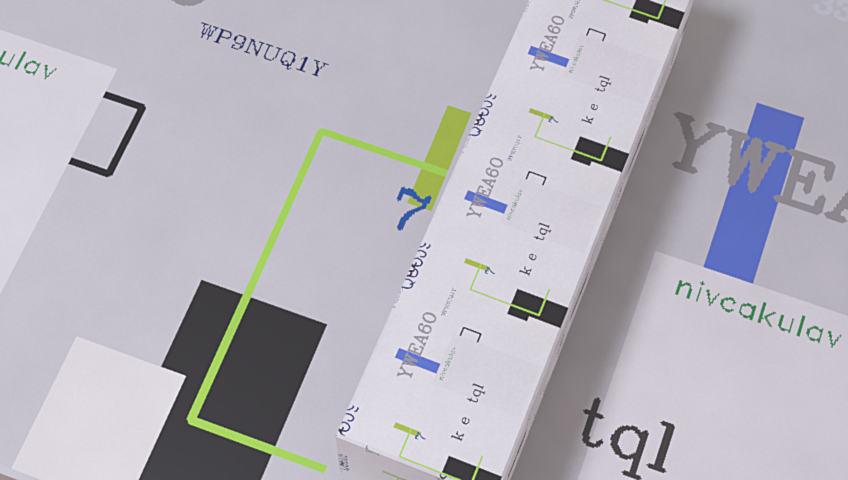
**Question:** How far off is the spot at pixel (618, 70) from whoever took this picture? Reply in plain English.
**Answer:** About 463 millimetres.

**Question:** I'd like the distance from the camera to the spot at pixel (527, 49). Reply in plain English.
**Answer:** It's roughly 465 millimetres from the lens.

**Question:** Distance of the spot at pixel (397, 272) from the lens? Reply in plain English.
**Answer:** Roughly 481 millimetres from the viewpoint.

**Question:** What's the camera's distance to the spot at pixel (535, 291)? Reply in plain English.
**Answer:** Somewhere near 434 millimetres.

